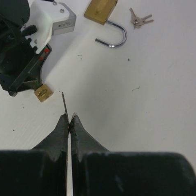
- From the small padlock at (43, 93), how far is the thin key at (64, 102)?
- 4.6 centimetres
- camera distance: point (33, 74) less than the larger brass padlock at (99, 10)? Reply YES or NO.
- YES
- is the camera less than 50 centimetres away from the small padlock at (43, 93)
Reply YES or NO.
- YES
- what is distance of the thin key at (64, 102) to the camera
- 35.5 centimetres
